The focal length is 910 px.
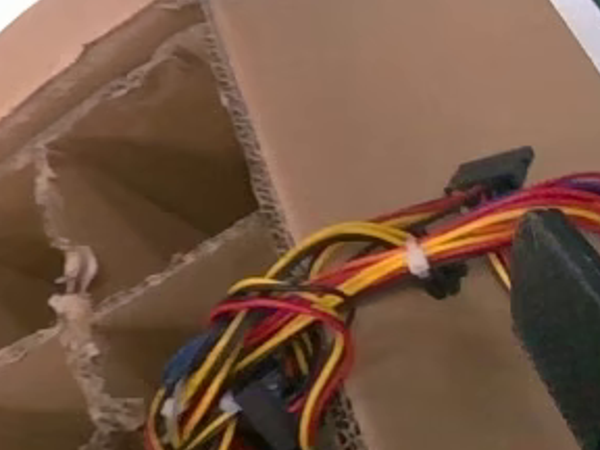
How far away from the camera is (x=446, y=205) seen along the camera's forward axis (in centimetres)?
26.6

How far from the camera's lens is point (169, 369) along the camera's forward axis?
0.860ft

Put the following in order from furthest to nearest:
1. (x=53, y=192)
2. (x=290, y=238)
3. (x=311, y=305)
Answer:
(x=53, y=192) > (x=290, y=238) > (x=311, y=305)

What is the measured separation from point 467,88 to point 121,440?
0.536 ft

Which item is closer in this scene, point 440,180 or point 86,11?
point 440,180

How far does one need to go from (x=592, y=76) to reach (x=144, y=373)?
0.615 ft

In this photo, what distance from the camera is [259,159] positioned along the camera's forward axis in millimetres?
288

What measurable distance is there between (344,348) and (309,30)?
0.425ft

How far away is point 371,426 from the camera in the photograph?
0.237 m

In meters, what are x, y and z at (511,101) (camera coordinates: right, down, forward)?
(0.069, -0.042, 0.314)

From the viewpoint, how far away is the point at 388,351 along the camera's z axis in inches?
9.79

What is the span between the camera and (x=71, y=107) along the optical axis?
1.168 ft

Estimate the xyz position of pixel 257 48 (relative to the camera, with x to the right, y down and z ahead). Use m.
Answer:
(-0.015, -0.060, 0.309)

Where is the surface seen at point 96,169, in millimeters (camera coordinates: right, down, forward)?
(-87, -23, 377)

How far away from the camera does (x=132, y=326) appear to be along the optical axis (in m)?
0.313

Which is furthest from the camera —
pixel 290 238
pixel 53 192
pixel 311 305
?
pixel 53 192

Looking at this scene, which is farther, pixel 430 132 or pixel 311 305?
pixel 430 132

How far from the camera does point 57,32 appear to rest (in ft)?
1.258

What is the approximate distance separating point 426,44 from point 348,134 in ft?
0.175

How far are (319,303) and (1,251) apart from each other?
216 millimetres

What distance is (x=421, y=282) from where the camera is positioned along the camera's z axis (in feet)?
0.846

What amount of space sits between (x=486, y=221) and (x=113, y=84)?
0.569ft
